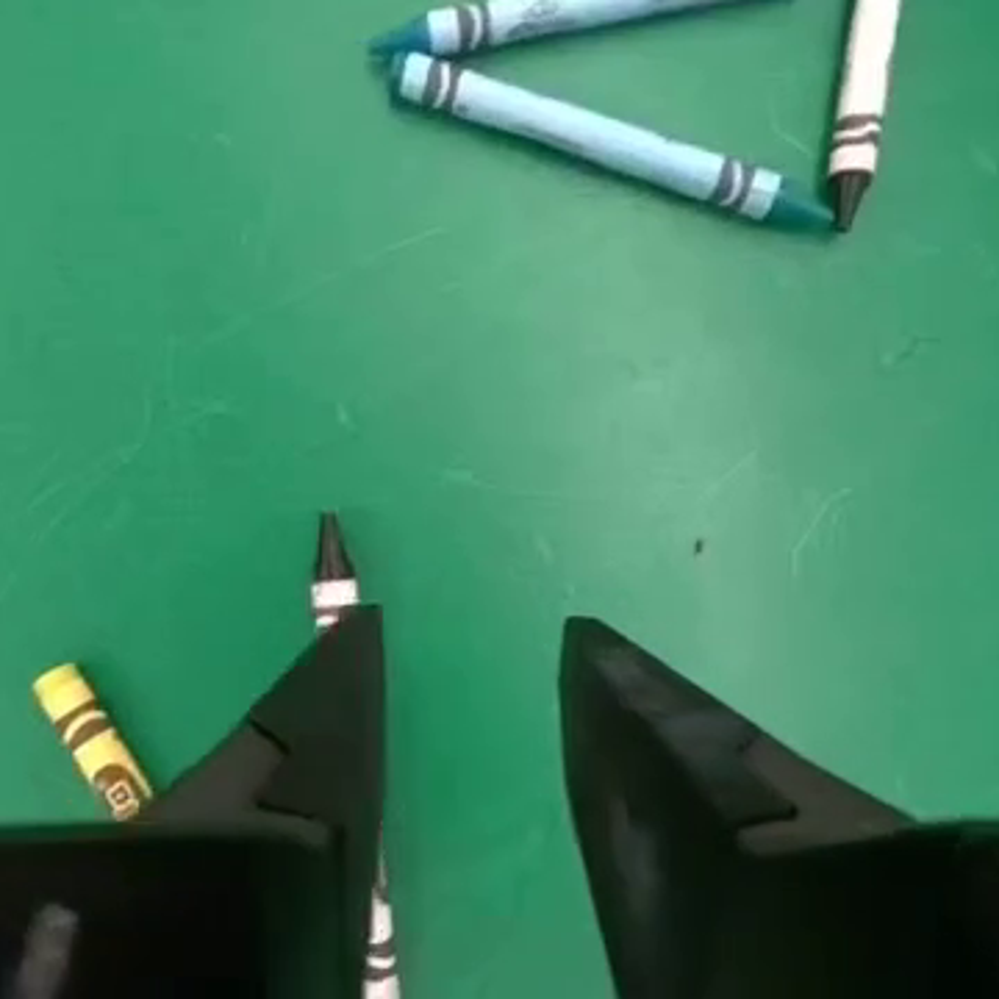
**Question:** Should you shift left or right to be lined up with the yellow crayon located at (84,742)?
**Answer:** Left, I think.

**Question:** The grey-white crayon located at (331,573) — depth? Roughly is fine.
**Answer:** It's roughly 17 cm from the lens.

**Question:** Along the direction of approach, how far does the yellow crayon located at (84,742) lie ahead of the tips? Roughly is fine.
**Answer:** 4 cm in the pointing direction.

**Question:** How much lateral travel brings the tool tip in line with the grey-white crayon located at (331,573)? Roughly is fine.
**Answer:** Something like 2 cm left.

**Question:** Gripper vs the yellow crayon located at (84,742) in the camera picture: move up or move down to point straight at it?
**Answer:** Needs to go down.

